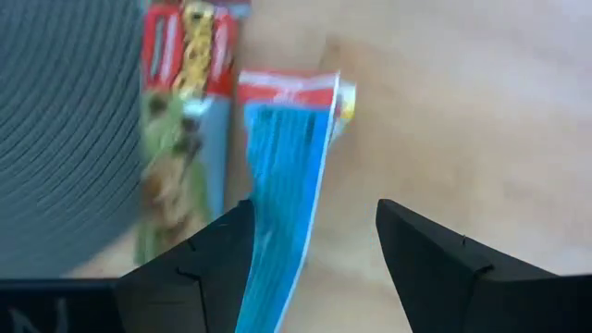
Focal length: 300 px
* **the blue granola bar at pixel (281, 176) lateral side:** left
